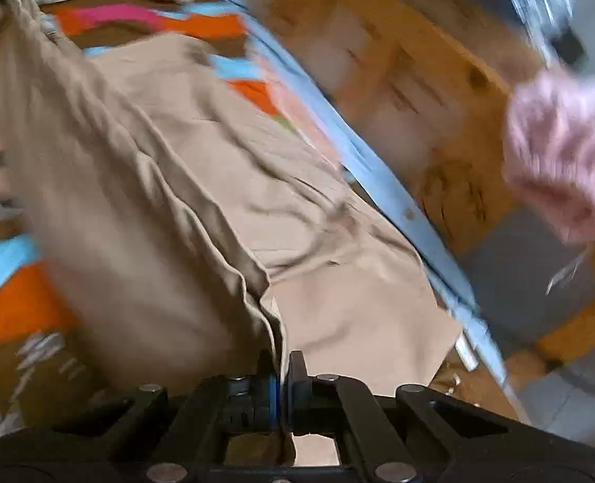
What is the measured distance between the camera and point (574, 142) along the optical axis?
0.294m

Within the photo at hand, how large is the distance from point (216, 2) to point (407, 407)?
29.52 inches

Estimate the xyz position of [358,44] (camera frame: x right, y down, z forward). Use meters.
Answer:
(0.095, -0.306, 0.544)

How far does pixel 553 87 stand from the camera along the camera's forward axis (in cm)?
34.7

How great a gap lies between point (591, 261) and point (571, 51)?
0.833 ft

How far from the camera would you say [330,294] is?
1.190ft

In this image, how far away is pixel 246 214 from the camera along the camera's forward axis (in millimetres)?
345

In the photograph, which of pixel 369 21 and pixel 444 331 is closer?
pixel 444 331

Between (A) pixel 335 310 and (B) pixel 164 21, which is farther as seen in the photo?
(B) pixel 164 21

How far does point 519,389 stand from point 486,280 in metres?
0.155

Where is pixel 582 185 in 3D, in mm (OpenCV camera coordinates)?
(251, -53, 273)

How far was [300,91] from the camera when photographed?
1.952 ft

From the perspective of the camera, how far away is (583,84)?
0.345 meters

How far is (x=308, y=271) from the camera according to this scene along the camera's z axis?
37.0 centimetres

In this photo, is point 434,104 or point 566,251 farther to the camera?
point 434,104

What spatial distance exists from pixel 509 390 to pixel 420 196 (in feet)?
0.942

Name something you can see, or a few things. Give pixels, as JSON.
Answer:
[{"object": "tan garment", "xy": [184, 198]}, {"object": "hem", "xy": [256, 279]}]

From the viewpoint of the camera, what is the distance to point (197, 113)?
39.4 centimetres
